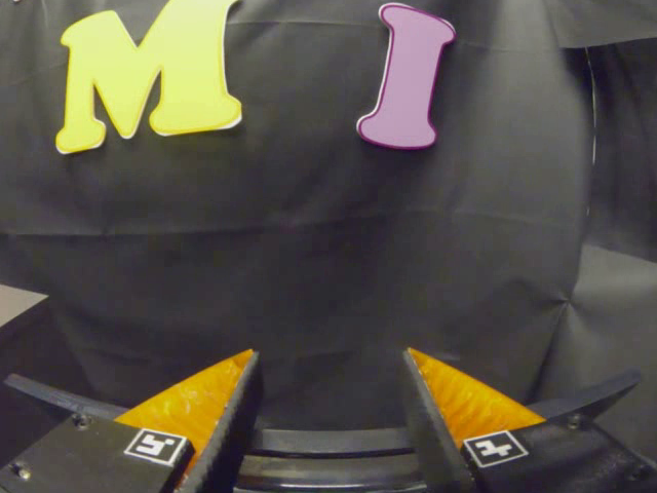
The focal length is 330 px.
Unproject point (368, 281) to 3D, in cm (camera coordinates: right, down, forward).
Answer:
(6.7, 6.9, 55.6)

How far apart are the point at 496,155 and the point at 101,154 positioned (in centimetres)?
66.9

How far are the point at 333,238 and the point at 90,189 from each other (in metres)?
0.445

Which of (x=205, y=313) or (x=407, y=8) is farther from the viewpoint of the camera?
(x=205, y=313)

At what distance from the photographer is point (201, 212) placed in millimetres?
497

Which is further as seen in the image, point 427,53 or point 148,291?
point 148,291

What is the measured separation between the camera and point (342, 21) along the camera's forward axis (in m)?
0.402

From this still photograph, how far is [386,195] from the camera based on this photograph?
0.513 m

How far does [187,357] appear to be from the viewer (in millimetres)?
577

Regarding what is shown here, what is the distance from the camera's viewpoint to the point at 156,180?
0.473m

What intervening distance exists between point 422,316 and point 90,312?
2.170 ft

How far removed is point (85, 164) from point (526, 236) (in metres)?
0.779

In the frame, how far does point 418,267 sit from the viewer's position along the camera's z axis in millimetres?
553

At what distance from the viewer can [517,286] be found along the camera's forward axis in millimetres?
511

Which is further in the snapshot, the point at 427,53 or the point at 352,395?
the point at 352,395

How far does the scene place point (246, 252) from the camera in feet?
1.723

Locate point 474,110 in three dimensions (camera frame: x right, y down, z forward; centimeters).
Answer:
(24.0, -25.4, 46.1)
